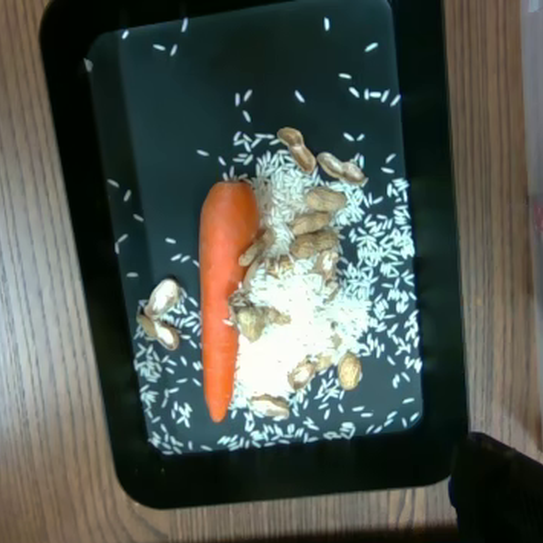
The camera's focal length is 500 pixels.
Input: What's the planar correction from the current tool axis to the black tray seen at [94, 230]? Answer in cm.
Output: left: 7.0; down: 2.8
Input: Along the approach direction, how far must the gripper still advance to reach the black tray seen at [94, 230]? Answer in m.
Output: 0.195
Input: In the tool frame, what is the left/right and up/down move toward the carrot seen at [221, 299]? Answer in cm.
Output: right: 0.2; down: 5.5
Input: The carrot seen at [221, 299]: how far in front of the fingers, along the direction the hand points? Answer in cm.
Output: 16.2
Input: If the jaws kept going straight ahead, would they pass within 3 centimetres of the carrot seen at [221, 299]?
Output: no
